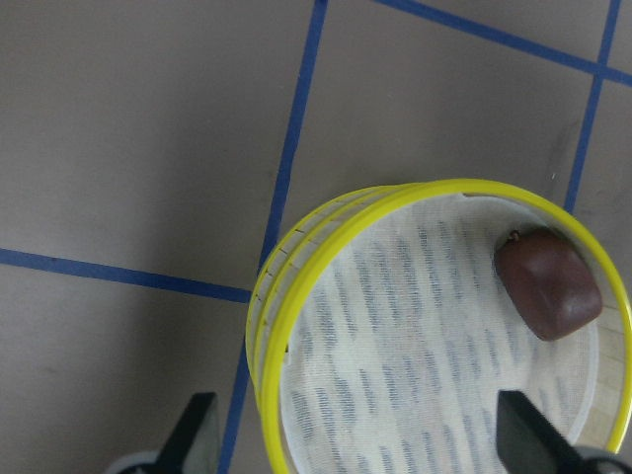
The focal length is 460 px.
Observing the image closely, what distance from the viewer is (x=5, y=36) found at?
0.970ft

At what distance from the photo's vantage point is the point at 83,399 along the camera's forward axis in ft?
1.058

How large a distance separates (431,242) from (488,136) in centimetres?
14.5

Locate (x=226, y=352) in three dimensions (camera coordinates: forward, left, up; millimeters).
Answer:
(341, 70, -86)

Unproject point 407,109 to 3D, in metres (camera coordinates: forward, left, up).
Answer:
(0.355, -0.068, 0.099)

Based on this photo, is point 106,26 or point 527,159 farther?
point 527,159

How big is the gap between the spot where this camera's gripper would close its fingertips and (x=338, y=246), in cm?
8.5

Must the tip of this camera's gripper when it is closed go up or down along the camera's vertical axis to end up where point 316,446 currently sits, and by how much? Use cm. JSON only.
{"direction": "down", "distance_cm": 6.4}

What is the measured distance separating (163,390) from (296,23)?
285mm

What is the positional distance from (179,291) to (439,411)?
0.641 ft

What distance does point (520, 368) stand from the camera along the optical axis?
296 millimetres

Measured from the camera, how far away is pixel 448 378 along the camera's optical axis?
28.7 cm

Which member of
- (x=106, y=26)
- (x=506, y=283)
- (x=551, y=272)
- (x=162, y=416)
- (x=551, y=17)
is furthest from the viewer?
(x=551, y=17)

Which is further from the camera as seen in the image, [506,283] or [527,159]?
[527,159]

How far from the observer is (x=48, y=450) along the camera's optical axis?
1.052 ft

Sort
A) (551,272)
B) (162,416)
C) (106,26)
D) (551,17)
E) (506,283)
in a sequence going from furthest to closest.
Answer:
(551,17) → (162,416) → (106,26) → (506,283) → (551,272)

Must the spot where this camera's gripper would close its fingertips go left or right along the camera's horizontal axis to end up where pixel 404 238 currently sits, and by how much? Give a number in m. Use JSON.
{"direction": "right", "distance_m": 0.038}

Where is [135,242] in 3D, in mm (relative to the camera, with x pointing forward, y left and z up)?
(322, 130, -4)

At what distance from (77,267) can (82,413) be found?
4.12 inches

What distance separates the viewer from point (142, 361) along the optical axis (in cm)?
32.9

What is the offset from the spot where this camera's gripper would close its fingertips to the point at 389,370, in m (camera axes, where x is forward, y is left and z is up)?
(0.117, -0.030, -0.023)

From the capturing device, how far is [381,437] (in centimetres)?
27.9

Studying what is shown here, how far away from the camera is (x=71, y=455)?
0.324m

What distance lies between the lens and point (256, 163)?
33.5 centimetres

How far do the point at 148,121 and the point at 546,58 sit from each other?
319 mm

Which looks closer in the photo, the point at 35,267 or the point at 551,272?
the point at 551,272

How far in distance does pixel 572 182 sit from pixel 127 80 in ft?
1.182
